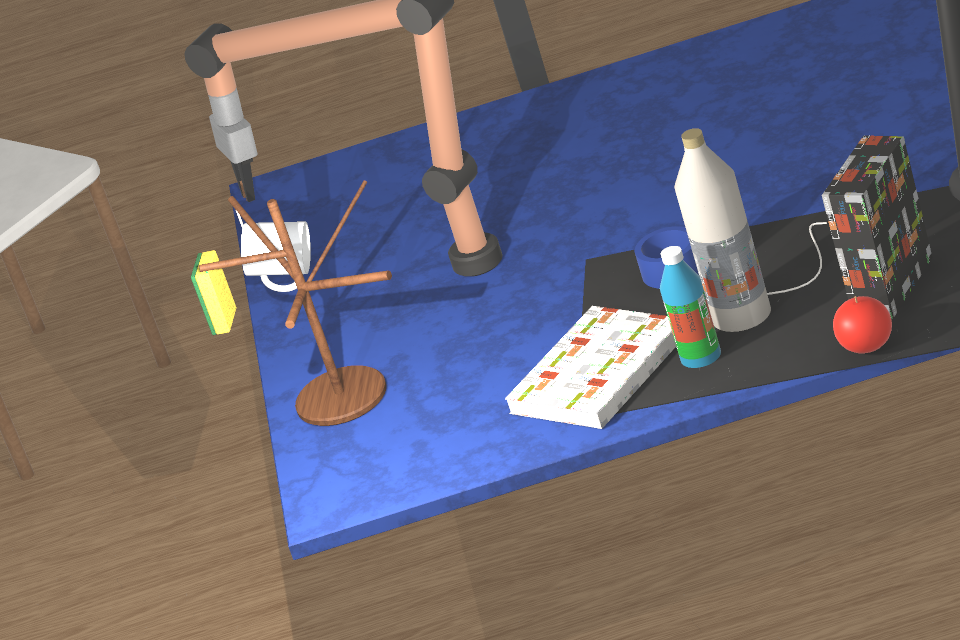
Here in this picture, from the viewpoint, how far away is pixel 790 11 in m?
5.534

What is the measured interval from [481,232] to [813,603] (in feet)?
2.618

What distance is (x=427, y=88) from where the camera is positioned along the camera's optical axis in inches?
193.38

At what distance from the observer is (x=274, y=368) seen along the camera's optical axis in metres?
5.017

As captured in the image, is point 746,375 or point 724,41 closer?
point 746,375

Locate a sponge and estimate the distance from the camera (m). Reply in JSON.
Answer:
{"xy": [213, 294], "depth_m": 4.756}

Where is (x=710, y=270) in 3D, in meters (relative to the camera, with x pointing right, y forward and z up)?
(0.331, 4.697, 0.071)

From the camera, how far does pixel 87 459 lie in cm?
616.5

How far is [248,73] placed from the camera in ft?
24.157

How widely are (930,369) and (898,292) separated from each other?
3.303ft

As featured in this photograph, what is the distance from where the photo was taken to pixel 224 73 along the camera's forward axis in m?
5.154

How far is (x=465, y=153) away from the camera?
5.027 meters

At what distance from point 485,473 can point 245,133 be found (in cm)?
85.8

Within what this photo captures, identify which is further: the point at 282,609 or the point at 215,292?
the point at 282,609

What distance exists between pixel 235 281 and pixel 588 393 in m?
2.031

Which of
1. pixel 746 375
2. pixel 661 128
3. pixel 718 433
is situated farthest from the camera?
pixel 718 433

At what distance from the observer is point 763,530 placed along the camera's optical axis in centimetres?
539.6

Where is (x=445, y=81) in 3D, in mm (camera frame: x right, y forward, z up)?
(-52, 4907, 358)
